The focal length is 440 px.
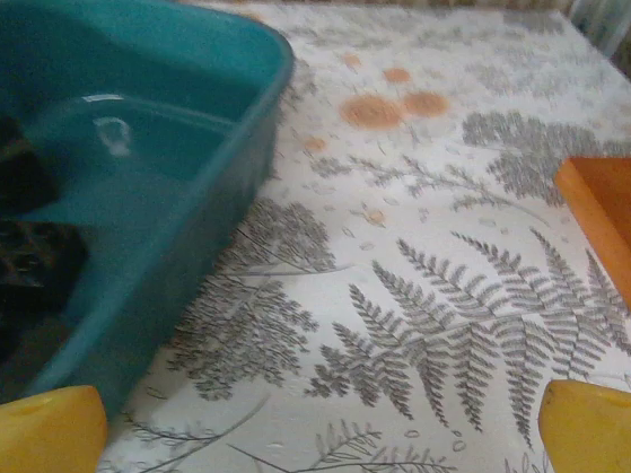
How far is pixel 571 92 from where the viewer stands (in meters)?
0.325

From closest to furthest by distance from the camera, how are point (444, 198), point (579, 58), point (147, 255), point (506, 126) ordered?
point (147, 255) < point (444, 198) < point (506, 126) < point (579, 58)

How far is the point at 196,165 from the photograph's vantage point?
23.9cm

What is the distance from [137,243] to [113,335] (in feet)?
0.313

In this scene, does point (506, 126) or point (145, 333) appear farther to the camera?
point (506, 126)

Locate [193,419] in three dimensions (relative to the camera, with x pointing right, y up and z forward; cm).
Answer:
(-4.4, -6.6, 15.8)

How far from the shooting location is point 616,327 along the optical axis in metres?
0.193

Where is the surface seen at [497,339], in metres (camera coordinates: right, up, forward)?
(0.077, -0.044, 0.186)

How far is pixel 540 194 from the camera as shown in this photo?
248 mm

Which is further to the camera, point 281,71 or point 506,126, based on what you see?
point 506,126

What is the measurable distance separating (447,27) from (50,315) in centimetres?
37.2

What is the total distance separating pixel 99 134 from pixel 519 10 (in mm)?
410

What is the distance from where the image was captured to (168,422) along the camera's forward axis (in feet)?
0.512

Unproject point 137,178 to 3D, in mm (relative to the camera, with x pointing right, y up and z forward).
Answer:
(-93, 30, 230)

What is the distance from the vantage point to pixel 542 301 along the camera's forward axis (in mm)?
200

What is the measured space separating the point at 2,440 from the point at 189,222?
77mm

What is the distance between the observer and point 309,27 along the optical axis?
367mm

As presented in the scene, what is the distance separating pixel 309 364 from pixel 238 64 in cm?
15.8

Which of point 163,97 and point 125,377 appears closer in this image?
point 125,377

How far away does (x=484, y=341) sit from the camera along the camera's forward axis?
7.27 inches

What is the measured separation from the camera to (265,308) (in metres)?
0.189

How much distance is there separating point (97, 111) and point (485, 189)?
9.12 inches

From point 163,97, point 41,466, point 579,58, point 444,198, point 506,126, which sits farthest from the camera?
point 579,58
